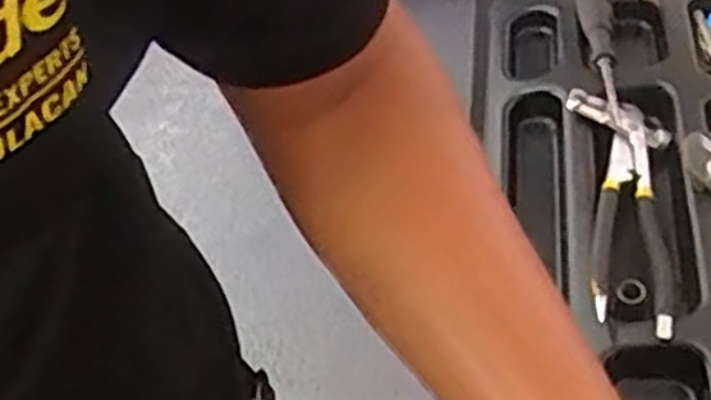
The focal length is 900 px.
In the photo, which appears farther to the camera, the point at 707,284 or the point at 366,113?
the point at 707,284

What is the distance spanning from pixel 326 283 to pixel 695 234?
3.019ft

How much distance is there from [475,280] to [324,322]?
1.15 metres

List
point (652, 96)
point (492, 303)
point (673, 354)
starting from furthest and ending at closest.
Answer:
point (652, 96), point (673, 354), point (492, 303)

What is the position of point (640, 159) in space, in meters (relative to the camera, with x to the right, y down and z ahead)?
(0.223, -0.032, 0.693)

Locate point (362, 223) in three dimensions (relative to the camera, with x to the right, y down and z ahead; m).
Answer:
(0.003, 0.010, 0.382)

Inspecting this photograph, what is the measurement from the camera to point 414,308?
14.75 inches

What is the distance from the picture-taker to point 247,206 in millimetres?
1525

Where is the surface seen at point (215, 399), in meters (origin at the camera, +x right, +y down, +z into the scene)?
(-0.088, 0.126, 0.572)

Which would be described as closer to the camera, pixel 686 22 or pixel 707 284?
pixel 707 284

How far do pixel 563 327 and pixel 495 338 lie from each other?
2.8 centimetres

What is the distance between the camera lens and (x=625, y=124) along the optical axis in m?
0.72

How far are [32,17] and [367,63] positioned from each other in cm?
16.4

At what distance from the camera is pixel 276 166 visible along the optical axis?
0.40 m

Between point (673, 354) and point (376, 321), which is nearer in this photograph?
point (376, 321)

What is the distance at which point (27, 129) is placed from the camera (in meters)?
0.25

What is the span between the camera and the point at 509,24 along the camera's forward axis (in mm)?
862

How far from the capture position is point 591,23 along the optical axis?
806mm

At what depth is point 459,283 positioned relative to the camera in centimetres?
36.8

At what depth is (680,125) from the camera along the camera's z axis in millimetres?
704

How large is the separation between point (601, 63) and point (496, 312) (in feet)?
1.49

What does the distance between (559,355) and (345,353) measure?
114.4cm

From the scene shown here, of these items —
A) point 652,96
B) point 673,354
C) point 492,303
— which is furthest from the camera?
point 652,96
